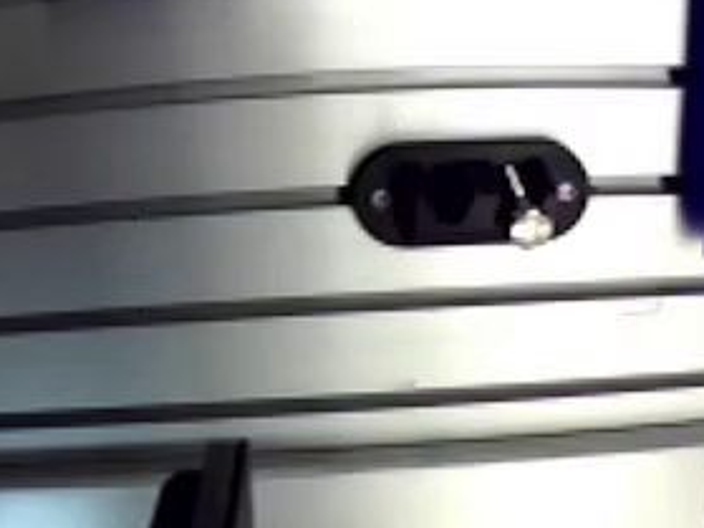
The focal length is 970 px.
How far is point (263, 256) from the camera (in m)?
0.428
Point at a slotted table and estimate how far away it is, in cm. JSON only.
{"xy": [61, 329], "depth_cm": 44.0}
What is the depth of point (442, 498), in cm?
47.1
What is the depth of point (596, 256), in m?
0.432
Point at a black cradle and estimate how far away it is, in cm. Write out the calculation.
Location: (415, 195)
Opposite edges: (341, 196), (591, 188)
Apparent size = √((591 − 341)² + (196 − 188)²) = 250 px
Real size ≈ 11.0 cm
Distance = focal length × real size / apparent size = 970 × 11.0 / 250 = 42.7 cm
